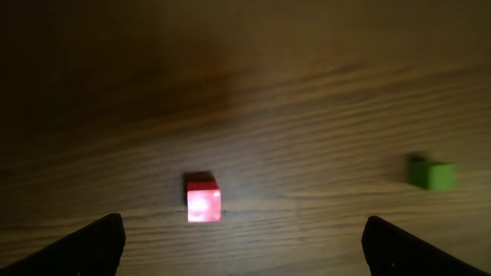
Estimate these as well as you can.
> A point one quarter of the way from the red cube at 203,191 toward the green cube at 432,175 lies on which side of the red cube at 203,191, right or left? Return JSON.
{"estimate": "right"}
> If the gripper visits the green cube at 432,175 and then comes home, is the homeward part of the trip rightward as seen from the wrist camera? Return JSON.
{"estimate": "no"}
